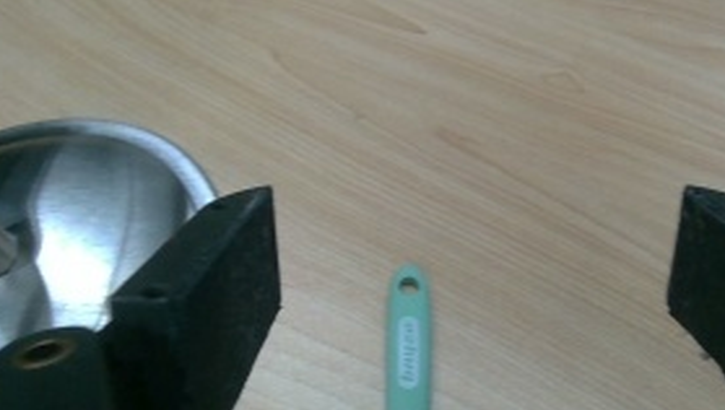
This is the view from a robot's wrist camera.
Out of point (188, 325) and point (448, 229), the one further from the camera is point (448, 229).
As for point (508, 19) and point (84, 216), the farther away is point (508, 19).
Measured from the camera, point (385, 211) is 22.8 centimetres away.
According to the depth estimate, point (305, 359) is 20.0 centimetres from the camera.
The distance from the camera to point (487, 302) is 20.6 centimetres.
